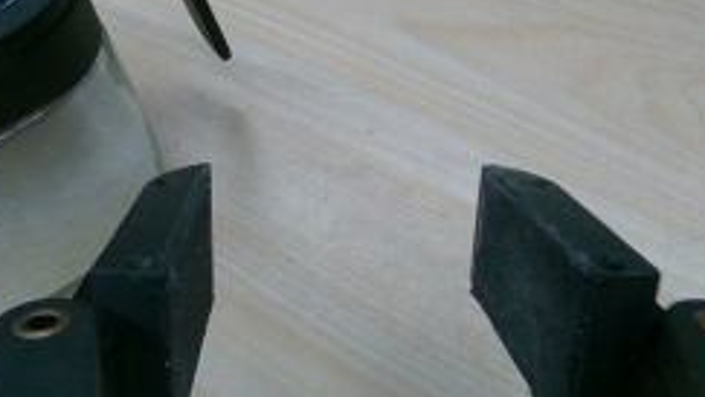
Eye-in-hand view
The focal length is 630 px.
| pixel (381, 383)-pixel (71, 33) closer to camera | pixel (71, 33) |
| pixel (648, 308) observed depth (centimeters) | 7 |
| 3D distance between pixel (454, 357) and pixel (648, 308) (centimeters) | 9 |
